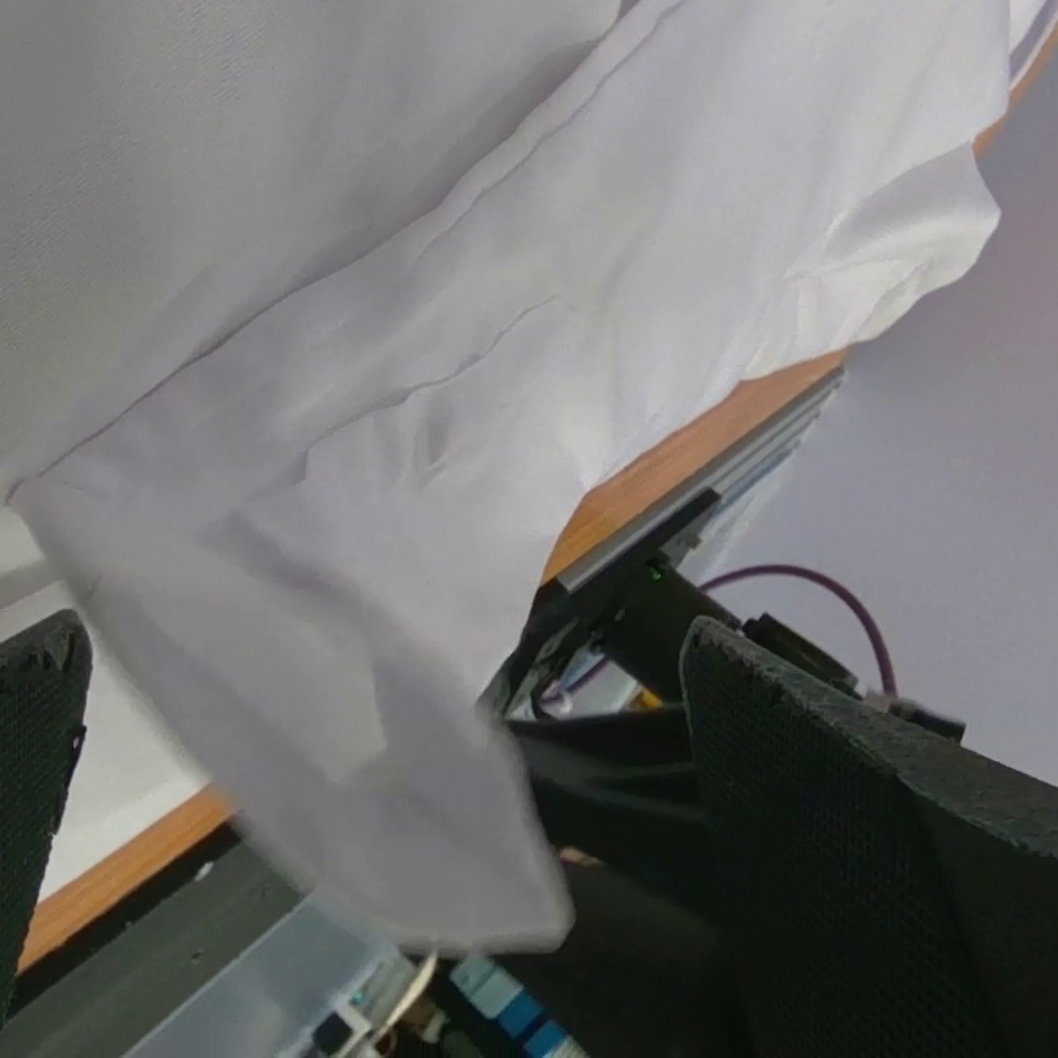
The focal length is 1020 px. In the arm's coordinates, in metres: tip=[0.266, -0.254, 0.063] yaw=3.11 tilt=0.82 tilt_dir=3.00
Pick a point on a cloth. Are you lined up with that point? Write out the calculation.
Cloth: pixel (228, 244)
Where the gripper would land, going straight down: (157, 438)
Offset right in the image ≈ 0.022 m
Offset up in the image ≈ 0.027 m
Image right, in the arm's axes = (cos(yaw), sin(yaw)) = (cos(3.11), sin(3.11)) = (-1.000, 0.032)
Image up, in the arm's axes = (-sin(yaw), cos(yaw)) = (-0.032, -1.000)
Move = offset right × image right + offset up × image up = 0.022 × (-1.000, 0.032) + 0.027 × (-0.032, -1.000) = (-0.023, -0.026) m
New position = tip + move = (0.266, -0.254) + (-0.023, -0.026) = (0.243, -0.280) m
Distance to move = √((-0.023)² + (-0.026)²) = 0.035 m
Lined up (within 0.02 m)? 0.035 ≥ 0.02, so no
